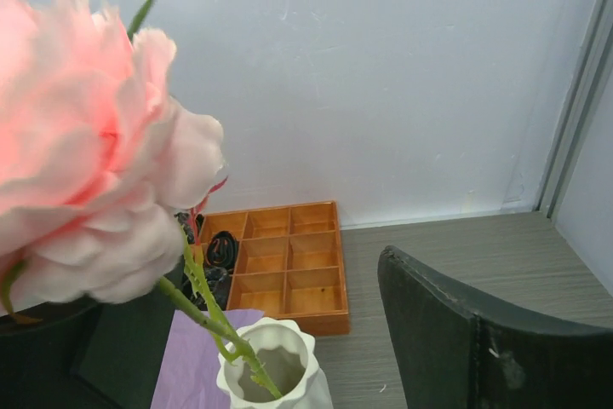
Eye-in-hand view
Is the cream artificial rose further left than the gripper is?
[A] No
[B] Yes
[B] Yes
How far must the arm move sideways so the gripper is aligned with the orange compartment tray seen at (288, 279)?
Right: 0.3 inches.
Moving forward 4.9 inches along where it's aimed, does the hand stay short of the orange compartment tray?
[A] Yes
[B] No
[A] Yes
